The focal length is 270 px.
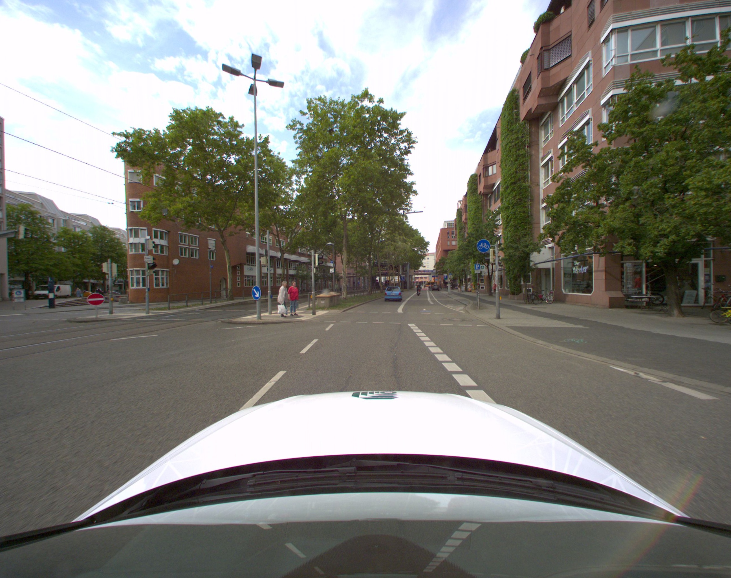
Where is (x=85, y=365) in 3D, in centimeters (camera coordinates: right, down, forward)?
(-576, 155, 552)

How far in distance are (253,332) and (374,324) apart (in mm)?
4431

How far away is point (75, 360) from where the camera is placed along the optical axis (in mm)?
5821

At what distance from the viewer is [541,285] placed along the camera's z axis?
76.9 ft

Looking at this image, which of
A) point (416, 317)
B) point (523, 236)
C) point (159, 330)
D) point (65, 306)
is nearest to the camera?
point (159, 330)

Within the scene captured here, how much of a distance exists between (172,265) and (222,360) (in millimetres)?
37989

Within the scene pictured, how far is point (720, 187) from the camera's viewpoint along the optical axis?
7.69 metres

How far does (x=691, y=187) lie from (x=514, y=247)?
13462mm

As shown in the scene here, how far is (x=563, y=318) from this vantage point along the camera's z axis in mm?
11982

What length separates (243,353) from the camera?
6182 millimetres

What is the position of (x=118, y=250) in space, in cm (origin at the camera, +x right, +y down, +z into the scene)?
(-5454, -782, 5919)

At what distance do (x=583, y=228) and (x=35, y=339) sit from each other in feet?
68.3

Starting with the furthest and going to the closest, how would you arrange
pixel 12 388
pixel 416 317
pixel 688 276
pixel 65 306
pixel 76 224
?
pixel 76 224 → pixel 65 306 → pixel 688 276 → pixel 416 317 → pixel 12 388

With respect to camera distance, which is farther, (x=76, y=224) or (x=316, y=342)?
(x=76, y=224)

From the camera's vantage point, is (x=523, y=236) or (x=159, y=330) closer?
(x=159, y=330)

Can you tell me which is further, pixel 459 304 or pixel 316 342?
pixel 459 304

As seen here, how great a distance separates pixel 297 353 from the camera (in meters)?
6.14

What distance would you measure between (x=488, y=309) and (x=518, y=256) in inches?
235

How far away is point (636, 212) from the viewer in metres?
11.4

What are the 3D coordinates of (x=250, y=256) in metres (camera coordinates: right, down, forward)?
(-22.76, -5.81, 51.60)

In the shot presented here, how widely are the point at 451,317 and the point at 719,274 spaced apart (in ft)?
49.2

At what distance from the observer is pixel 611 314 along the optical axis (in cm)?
1332

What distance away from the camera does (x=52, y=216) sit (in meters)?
54.0
